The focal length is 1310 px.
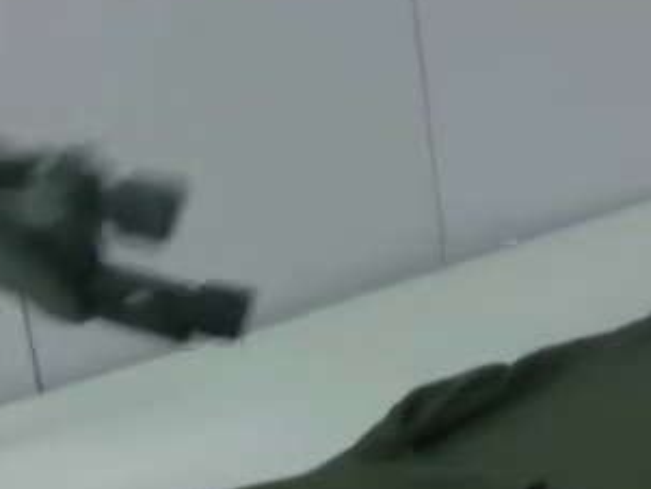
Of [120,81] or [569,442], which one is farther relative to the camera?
[120,81]

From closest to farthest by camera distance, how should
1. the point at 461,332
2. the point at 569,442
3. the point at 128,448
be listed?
the point at 569,442
the point at 128,448
the point at 461,332

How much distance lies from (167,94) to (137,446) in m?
0.33

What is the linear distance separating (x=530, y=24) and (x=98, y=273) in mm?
793

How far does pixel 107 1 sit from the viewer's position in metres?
0.96

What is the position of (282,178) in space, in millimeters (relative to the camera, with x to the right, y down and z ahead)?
(-35, -53, 1052)

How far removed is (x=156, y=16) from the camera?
0.98m

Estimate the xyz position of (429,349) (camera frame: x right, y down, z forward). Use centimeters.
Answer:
(6.9, 7.0, 86.9)

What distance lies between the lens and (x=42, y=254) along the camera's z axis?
447 mm

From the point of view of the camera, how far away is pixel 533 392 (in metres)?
0.73

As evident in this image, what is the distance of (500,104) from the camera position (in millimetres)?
1174

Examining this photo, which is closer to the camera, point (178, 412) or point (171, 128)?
point (178, 412)

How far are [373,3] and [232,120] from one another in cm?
16.2

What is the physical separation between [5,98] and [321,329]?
28.2cm

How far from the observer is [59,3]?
36.95 inches

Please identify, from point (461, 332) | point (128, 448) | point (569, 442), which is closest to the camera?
point (569, 442)

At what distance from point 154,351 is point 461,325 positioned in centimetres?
23.5

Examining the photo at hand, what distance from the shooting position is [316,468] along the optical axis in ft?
2.07

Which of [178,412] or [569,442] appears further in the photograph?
[178,412]

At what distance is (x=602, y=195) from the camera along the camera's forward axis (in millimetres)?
1250

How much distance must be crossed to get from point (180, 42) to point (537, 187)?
38.0 centimetres

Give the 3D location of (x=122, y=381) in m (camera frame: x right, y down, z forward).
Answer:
(-0.144, 0.097, 0.916)

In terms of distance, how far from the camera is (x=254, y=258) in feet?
3.42
